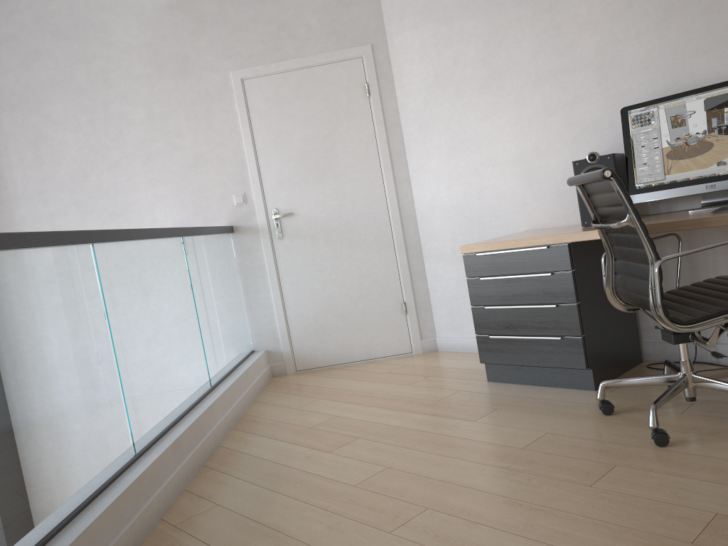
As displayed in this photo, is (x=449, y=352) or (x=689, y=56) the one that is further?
(x=449, y=352)

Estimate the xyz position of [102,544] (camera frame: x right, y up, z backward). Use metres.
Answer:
(-0.81, -0.84, -1.95)

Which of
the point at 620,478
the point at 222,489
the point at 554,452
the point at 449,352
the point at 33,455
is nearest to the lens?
the point at 33,455

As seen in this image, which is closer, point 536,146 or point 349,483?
point 349,483

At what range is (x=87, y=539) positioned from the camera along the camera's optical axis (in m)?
1.87

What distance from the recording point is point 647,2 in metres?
2.99

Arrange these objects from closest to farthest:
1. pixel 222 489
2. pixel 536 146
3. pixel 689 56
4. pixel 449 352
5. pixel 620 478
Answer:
pixel 620 478 → pixel 222 489 → pixel 689 56 → pixel 536 146 → pixel 449 352

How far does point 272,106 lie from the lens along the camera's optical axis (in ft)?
14.1

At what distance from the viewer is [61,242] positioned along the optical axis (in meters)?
2.13

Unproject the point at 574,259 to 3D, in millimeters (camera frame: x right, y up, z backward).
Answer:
(958, 63, -2875)

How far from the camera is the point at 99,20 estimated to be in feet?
14.2

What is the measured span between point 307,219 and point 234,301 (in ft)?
2.46

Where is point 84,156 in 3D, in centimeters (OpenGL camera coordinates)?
(-195, 81, -441)

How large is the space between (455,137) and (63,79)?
2730 millimetres

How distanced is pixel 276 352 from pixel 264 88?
1.83 metres

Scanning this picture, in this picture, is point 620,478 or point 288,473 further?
point 288,473

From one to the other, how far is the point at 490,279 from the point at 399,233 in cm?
124

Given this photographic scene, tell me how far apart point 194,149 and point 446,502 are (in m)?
3.15

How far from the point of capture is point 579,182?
2.44 metres

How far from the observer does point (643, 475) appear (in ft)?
6.62

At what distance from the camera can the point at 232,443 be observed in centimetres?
309

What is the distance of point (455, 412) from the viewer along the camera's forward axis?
2975 mm

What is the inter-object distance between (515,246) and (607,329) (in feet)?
1.95
